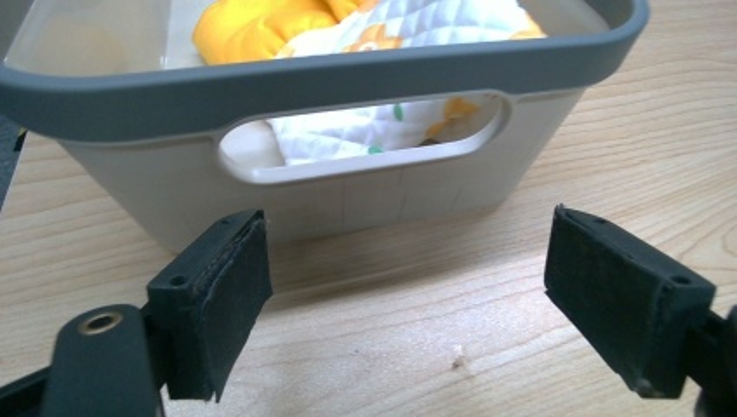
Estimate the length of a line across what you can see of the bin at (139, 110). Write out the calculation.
Actual size ~ 15.4 cm
Opposite edges: (25, 125), (558, 125)
Size in pixels = 558 - 25 = 533 px
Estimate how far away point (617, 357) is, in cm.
7.5
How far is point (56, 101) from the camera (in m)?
0.08
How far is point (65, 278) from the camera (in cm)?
14.9
